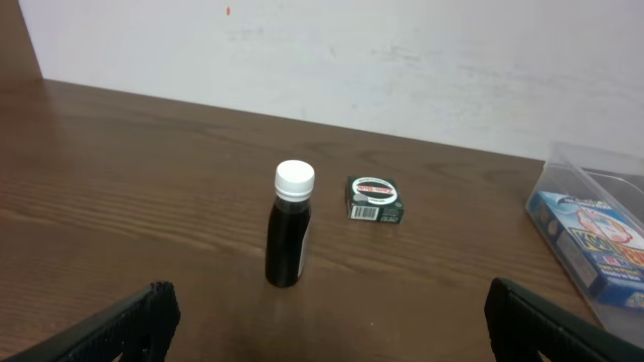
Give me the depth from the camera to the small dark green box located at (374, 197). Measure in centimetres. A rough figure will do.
approx. 39 centimetres
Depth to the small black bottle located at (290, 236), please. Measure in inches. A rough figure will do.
approx. 10 inches
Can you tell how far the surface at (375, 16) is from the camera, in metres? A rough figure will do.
approx. 0.51 metres
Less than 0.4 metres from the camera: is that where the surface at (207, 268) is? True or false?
true
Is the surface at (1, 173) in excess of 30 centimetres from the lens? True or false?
true
